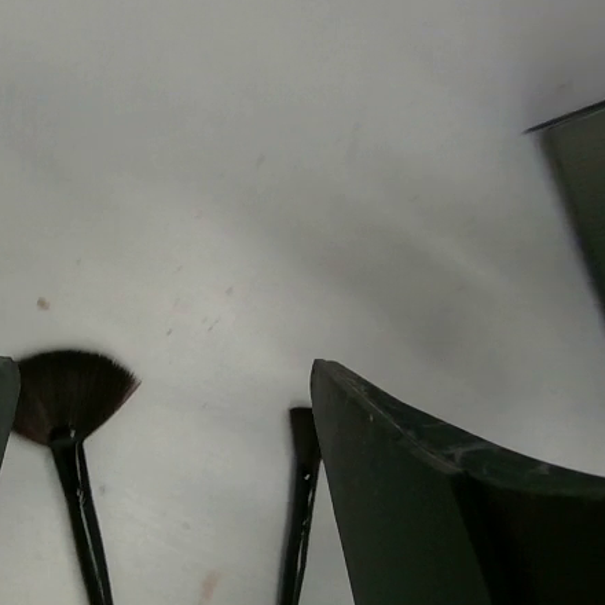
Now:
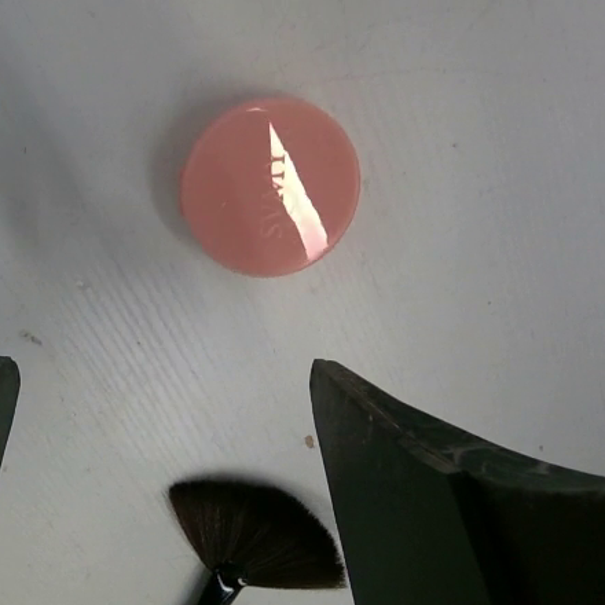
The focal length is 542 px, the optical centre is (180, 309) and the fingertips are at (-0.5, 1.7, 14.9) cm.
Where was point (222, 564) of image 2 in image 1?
[51, 434]
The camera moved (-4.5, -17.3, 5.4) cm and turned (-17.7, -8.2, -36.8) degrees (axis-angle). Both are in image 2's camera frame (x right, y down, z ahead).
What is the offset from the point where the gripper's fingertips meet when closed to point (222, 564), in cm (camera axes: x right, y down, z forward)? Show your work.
Same point in image 1: (51, 434)
Lens distortion: small
Corrected for the turn = (51, 434) rotated by (17.7, 8.2, 36.8) degrees = (131, 199)
Parallax in y = 199 - 564 = -365 px
Pixels from centre = 199 - 309 = -110 px
Depth = (focal length * move down - pixels from centre * move ahead) / parallax = (542 * (-17.3) - (-110) * 5.4) / (-365) = (-9376.6 - (-594)) / (-365) = -8782.6 / (-365) = 24.1 cm
Right of the camera = (x - centre x) * depth / focal length = (222 - 180) * 24.1 / 542 = 1.9 cm
Down from the camera = (y - centre y) * depth / focal length = (564 - 309) * 24.1 / 542 = 11.3 cm
From the fingertips = (right, down, depth) - fingertips = (1.9, 11.3, 24.1) - (-0.5, 1.7, 14.9) = (2.4, 9.6, 9.2) cm
Between the fingers? no
